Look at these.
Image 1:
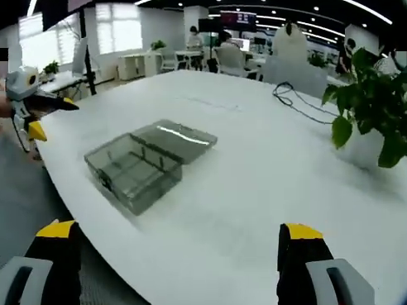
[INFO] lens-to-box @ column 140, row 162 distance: 35.3 cm.
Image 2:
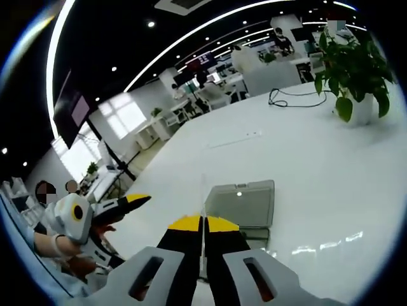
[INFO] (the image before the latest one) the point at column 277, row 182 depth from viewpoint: 32.3 cm.
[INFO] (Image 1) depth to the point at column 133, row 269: 17.5 cm.
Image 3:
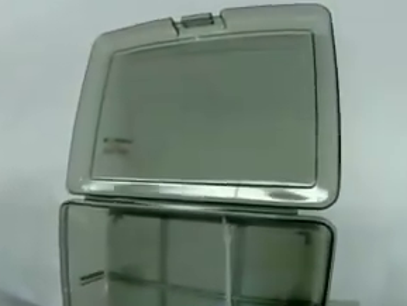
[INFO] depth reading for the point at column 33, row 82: 27.6 cm.
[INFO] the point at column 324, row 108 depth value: 14.5 cm.
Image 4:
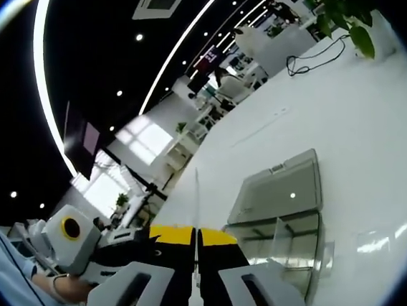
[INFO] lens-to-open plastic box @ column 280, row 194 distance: 21.5 cm.
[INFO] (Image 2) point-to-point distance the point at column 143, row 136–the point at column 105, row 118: 166.1 cm.
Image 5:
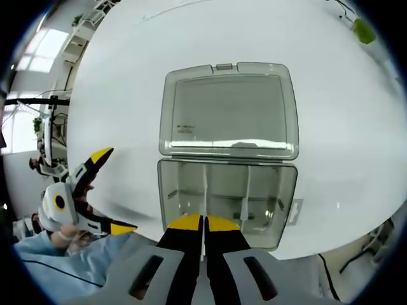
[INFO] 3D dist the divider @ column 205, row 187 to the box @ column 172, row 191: 4.9 cm.
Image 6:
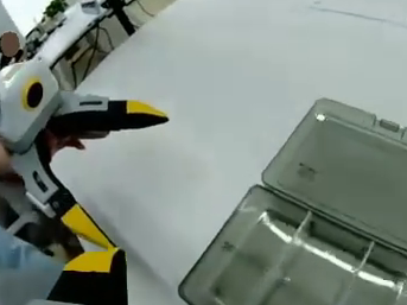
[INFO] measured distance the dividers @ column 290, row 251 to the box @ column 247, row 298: 5.9 cm.
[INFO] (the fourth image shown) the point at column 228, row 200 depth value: 36.9 cm.
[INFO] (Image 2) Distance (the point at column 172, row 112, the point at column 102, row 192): 312.0 cm.
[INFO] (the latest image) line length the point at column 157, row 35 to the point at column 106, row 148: 35.0 cm.
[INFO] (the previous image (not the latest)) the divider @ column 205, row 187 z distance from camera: 19.4 cm.
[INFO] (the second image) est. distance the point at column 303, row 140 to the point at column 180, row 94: 421.1 cm.
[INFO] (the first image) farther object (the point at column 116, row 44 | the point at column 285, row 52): The point at column 116, row 44.
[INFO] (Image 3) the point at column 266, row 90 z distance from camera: 16.2 cm.
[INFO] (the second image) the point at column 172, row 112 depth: 343.4 cm.
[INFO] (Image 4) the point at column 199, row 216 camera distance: 41.7 cm.
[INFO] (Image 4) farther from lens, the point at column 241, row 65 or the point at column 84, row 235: The point at column 241, row 65.
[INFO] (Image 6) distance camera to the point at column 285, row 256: 20.4 cm.
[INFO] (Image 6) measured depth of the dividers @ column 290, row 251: 20.4 cm.
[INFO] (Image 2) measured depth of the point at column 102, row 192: 65.5 cm.
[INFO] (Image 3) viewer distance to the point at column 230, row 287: 17.6 cm.
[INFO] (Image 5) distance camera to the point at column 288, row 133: 12.7 cm.
